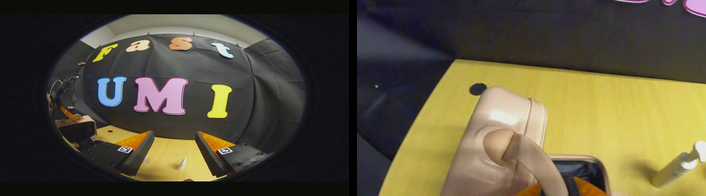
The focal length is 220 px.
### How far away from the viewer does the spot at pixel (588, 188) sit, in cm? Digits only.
12.3

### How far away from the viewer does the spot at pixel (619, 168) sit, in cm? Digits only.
46.5

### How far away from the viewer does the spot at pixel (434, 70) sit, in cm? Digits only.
75.1

